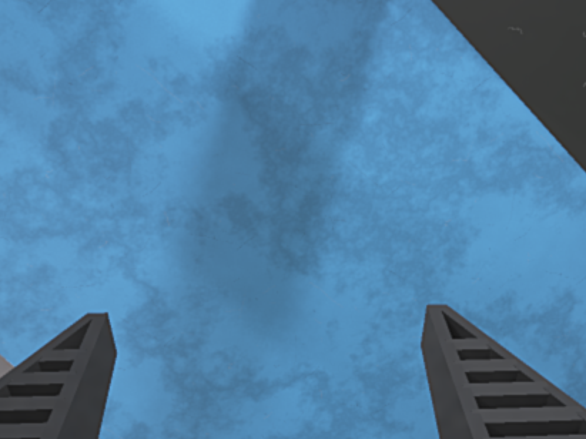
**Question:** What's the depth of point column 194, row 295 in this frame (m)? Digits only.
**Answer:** 0.368

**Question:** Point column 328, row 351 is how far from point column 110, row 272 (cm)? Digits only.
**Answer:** 14.3

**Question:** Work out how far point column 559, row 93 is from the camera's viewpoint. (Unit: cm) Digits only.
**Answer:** 34.7

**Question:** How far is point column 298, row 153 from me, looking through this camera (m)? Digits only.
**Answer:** 0.339

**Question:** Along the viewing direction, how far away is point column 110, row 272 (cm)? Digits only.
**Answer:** 35.3

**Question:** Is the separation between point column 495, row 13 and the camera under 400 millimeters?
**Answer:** Yes.

